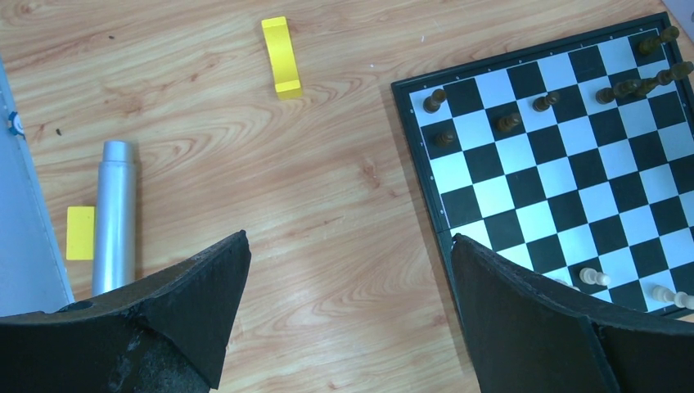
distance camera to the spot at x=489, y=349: 0.109 metres.
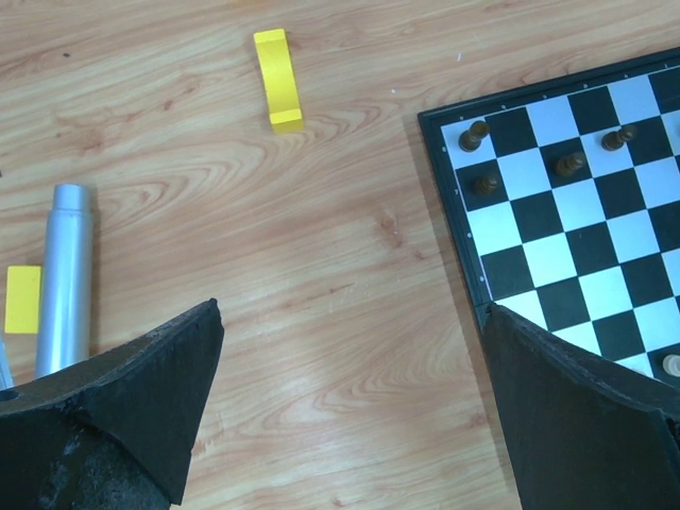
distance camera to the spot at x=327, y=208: 0.378 metres.
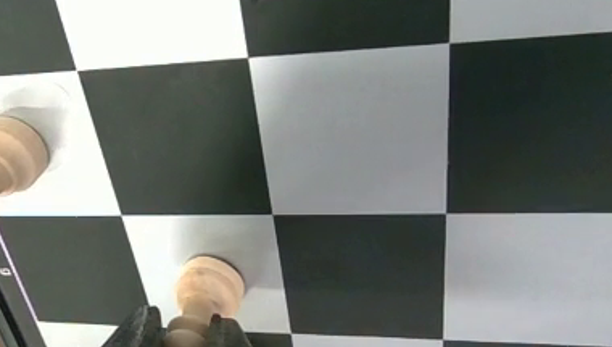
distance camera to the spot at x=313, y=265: 0.155 metres.
